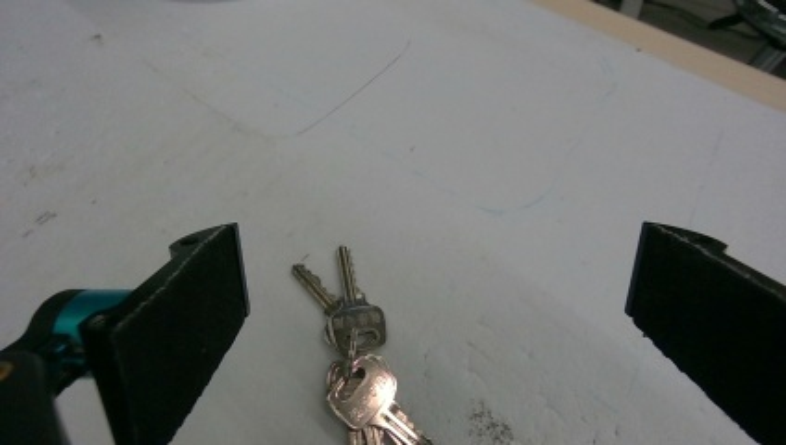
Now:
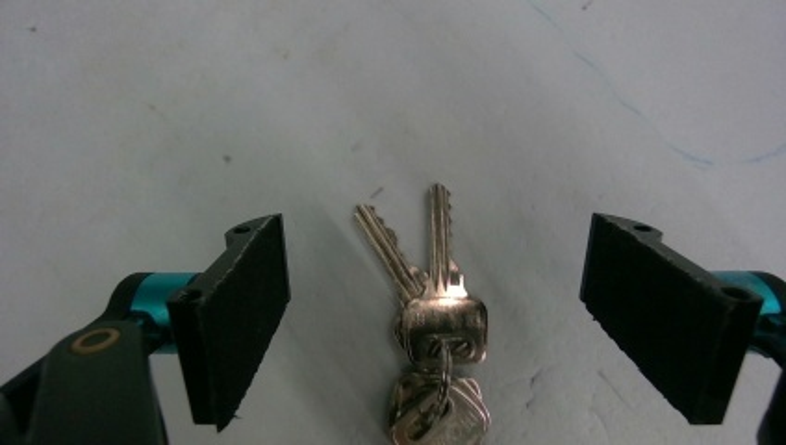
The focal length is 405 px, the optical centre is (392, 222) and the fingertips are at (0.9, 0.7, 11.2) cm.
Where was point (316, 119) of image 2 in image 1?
[264, 223]
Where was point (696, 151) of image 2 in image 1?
[491, 207]
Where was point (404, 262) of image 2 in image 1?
[326, 293]
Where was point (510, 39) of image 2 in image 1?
[373, 169]
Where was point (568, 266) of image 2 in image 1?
[432, 280]
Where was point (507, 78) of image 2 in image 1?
[375, 188]
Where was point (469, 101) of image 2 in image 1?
[355, 201]
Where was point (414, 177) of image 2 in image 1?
[327, 245]
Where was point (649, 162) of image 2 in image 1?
[466, 217]
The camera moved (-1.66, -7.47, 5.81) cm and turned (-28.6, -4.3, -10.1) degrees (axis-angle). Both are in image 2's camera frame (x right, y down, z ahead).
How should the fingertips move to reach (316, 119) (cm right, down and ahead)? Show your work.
Same point in image 1: (264, 223)
Lens distortion: small
With the camera's turn undone = (264, 223) rotated by (28.6, 4.3, 10.1) degrees = (302, -18)
Disparity in y = -18 − 119 = -137 px
Pixels from centre = -18 − 222 = -240 px
Depth = (focal length × move down − pixels from centre × move ahead) / disparity = (405 × (-7.47) − (-240) × 5.81) / (-137) = (-3025.35 − (-1394.4)) / (-137) = -1630.95 / (-137) = 11.9 cm
Right of the camera = (x − centre x) × depth / focal length = (316 − 392) × 11.9 / 405 = -2.2 cm
Down from the camera = (y − centre y) × depth / focal length = (119 − 222) × 11.9 / 405 = -3.0 cm
Offset = (right, down, depth) − fingertips = (-2.2, -3.0, 11.9) − (0.9, 0.7, 11.2) = (-3.1, -3.7, 0.7) cm
Is that point where the fingertips would close? no
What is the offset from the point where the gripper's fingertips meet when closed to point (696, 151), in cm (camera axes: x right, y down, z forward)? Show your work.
Same point in image 1: (491, 207)
Lens distortion: small
With the camera's turn undone = (491, 207) rotated by (28.6, 4.3, 10.1) degrees = (563, 5)
Disparity in y = 5 − 151 = -146 px
Pixels from centre = 5 − 222 = -217 px
Depth = (focal length × move down − pixels from centre × move ahead) / disparity = (405 × (-7.47) − (-217) × 5.81) / (-146) = (-3025.35 − (-1260.77)) / (-146) = -1764.58 / (-146) = 12.1 cm
Right of the camera = (x − centre x) × depth / focal length = (696 − 392) × 12.1 / 405 = 9.1 cm
Down from the camera = (y − centre y) × depth / focal length = (151 − 222) × 12.1 / 405 = -2.1 cm
Offset = (right, down, depth) − fingertips = (9.1, -2.1, 12.1) − (0.9, 0.7, 11.2) = (8.2, -2.8, 0.9) cm
Is that point where the fingertips would close? no
